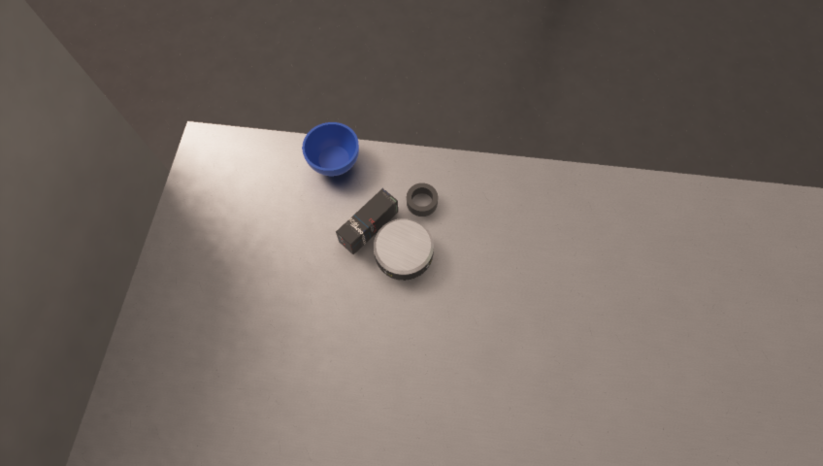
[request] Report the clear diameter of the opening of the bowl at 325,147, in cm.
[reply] 8 centimeters
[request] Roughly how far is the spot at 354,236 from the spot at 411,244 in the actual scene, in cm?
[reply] 8 centimeters
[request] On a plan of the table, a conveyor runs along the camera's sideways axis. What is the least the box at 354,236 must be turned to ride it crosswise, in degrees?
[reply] 44 deg
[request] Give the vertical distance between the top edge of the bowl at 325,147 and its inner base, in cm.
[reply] 4 centimeters
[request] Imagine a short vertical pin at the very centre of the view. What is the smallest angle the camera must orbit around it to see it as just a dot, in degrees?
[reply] 23 deg
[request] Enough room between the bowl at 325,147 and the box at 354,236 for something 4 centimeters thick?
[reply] yes
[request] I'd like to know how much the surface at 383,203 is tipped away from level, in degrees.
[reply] 1 deg
